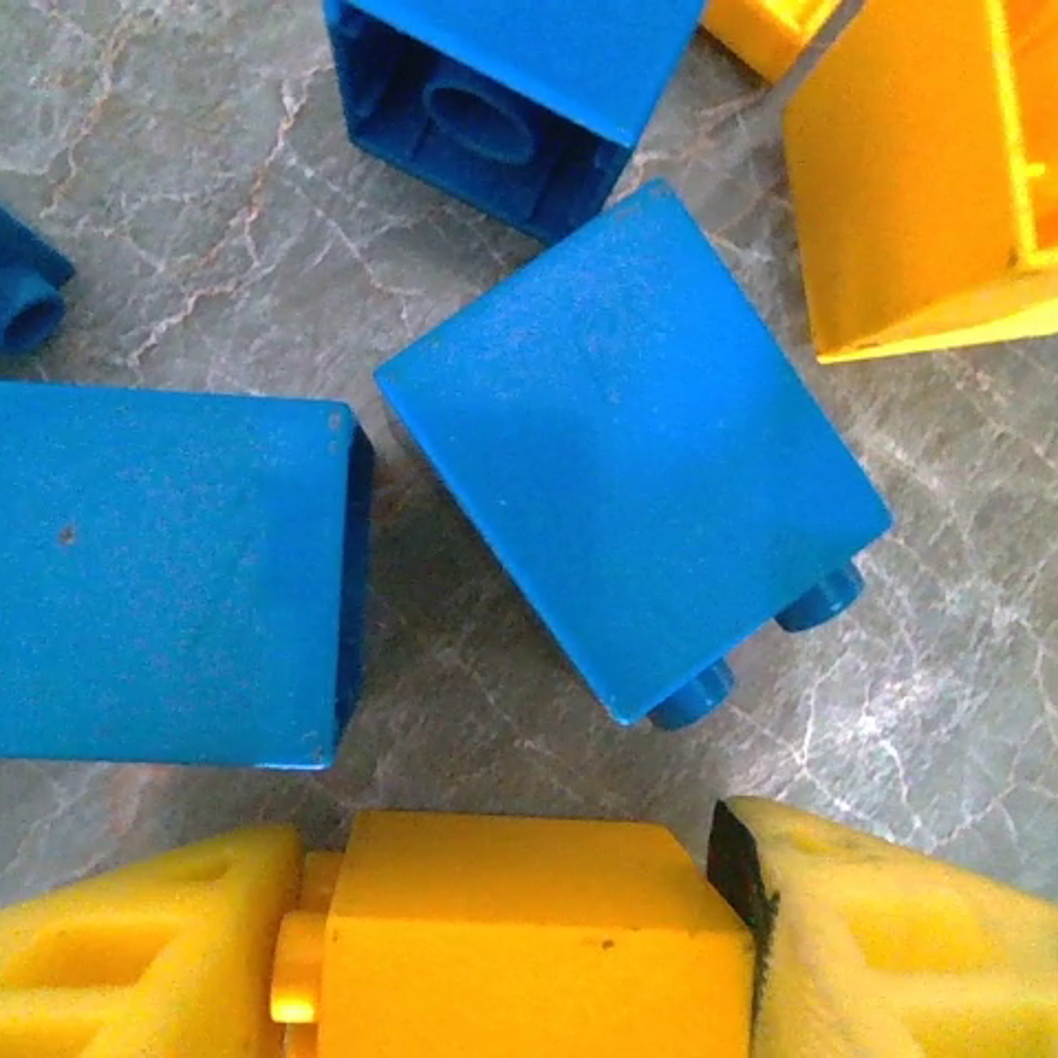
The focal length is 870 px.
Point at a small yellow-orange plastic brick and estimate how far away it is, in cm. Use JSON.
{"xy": [521, 944], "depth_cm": 7.1}
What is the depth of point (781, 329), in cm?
11.0
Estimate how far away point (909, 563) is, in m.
0.111
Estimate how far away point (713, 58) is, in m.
0.110
